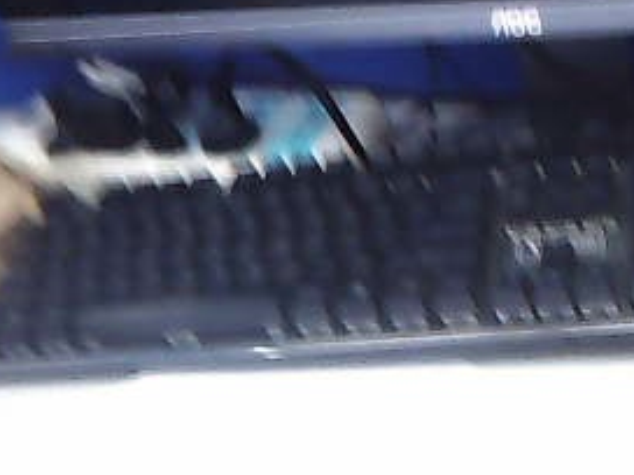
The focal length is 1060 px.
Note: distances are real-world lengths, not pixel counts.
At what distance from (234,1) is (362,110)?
0.14 m

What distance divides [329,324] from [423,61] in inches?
8.20

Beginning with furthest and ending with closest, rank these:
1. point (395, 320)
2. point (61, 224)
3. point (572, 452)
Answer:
point (61, 224) > point (395, 320) > point (572, 452)

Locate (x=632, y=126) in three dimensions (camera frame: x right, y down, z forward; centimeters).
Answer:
(16.3, -5.6, 53.3)

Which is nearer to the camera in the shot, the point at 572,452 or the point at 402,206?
the point at 572,452

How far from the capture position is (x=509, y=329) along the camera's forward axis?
47.9cm

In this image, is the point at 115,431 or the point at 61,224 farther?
the point at 61,224

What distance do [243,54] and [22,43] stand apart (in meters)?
0.13

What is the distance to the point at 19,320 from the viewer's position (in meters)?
0.57

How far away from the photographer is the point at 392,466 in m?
0.47

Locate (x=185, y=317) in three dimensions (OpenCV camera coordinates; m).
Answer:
(-0.064, 0.039, 0.535)

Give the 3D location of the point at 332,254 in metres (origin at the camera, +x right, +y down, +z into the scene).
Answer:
(0.008, 0.009, 0.536)

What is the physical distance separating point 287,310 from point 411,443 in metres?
0.09

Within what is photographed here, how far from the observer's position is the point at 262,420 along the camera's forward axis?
50.9cm

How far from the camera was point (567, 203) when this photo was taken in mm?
512

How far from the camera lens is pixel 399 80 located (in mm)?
656

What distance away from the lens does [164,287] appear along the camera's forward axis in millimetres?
552

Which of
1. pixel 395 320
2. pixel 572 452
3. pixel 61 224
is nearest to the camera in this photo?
pixel 572 452

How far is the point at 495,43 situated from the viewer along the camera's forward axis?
2.013 ft

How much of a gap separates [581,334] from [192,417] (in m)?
0.19

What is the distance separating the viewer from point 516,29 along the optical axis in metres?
0.49
